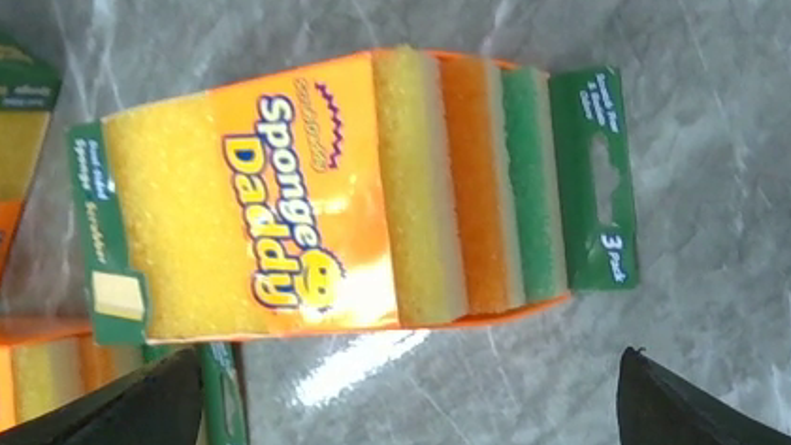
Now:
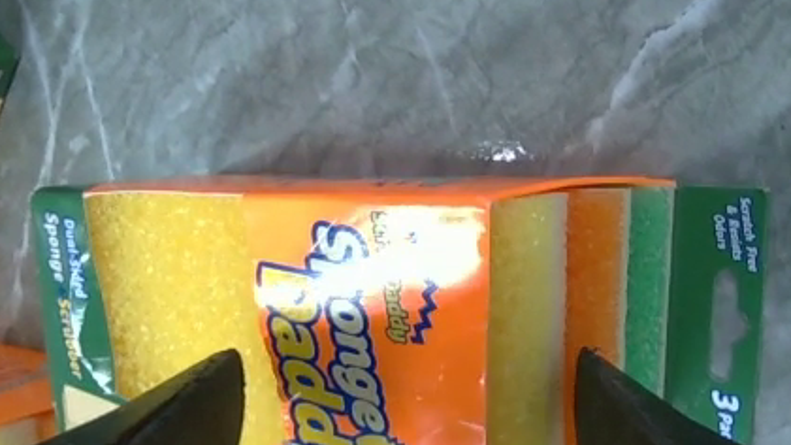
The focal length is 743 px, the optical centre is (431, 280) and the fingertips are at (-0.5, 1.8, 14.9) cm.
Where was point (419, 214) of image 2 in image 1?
[325, 72]
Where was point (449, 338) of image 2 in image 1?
[353, 159]
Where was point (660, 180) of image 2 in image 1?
[531, 66]
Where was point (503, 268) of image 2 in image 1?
[385, 100]
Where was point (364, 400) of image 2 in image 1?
[302, 224]
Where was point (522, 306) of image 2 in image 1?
[403, 127]
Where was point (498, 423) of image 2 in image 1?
[394, 217]
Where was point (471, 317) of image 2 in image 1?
[367, 139]
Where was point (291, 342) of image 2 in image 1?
[249, 191]
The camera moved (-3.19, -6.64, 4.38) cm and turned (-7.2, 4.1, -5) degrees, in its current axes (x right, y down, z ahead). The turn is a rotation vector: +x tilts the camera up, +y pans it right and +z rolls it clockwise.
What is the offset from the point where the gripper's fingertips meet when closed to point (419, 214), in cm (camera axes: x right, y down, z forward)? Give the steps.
Match in image 1: (325, 72)
Lens distortion: small
With the camera's turn undone = (325, 72) rotated by (7.2, -4.1, 5) degrees = (288, -48)
Shift in y = -48 - 214 = -262 px
Pixels from centre = -48 - 280 = -328 px
Depth = (focal length · move down - pixels from centre · move ahead) / shift = (743 · (-6.64) - (-328) · 4.38) / (-262) = (-4933.52 - (-1436.64)) / (-262) = -3496.88 / (-262) = 13.3 cm
Right of the camera = (x - centre x) · depth / focal length = (419 - 431) · 13.3 / 743 = -0.2 cm
Down from the camera = (y - centre y) · depth / focal length = (214 - 280) · 13.3 / 743 = -1.2 cm
Offset = (right, down, depth) - fingertips = (-0.2, -1.2, 13.3) - (-0.5, 1.8, 14.9) = (0.3, -3.0, -1.6) cm
Between the fingers? no
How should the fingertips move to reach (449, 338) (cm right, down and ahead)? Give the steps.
Match in image 1: (353, 159)
Lens distortion: small
With the camera's turn undone = (353, 159) rotated by (7.2, -4.1, 5) degrees = (311, 50)
Shift in y = 50 - 338 = -288 px
Pixels from centre = 50 - 280 = -230 px
Depth = (focal length · move down - pixels from centre · move ahead) / shift = (743 · (-6.64) - (-230) · 4.38) / (-288) = (-4933.52 - (-1007.4)) / (-288) = -3926.12 / (-288) = 13.6 cm
Right of the camera = (x - centre x) · depth / focal length = (449 - 431) · 13.6 / 743 = 0.3 cm
Down from the camera = (y - centre y) · depth / focal length = (338 - 280) · 13.6 / 743 = 1.1 cm
Offset = (right, down, depth) - fingertips = (0.3, 1.1, 13.6) - (-0.5, 1.8, 14.9) = (0.8, -0.7, -1.3) cm
Between the fingers? maybe
